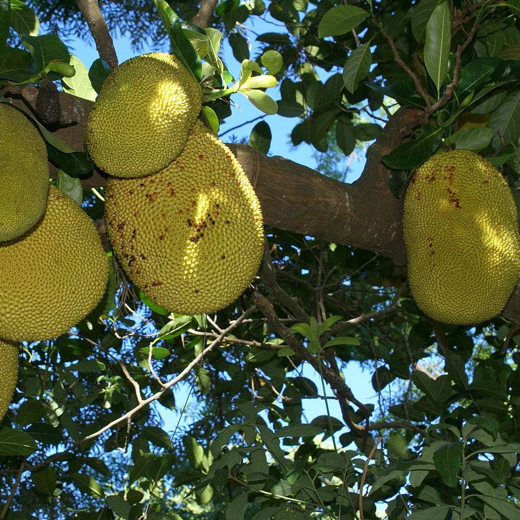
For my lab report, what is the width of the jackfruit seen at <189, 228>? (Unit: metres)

about 0.28 m

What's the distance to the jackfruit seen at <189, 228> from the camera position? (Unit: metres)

about 1.79 m

